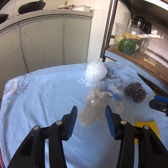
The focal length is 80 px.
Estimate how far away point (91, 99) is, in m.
0.151
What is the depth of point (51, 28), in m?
0.456
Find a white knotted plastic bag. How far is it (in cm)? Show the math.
Location: (95, 71)
Edges: (84, 76), (104, 67)
Size in the image = √((104 - 84)² + (76 - 67)²) = 22 px
Real size ≈ 6.2 cm
Distance = focal length × real size / size in the image = 80 × 6.2 / 22 = 22.5 cm
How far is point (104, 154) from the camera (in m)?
0.108
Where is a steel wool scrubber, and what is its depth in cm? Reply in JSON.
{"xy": [135, 92], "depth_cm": 19.4}
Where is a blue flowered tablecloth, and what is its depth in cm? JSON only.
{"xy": [40, 98], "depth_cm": 17.2}
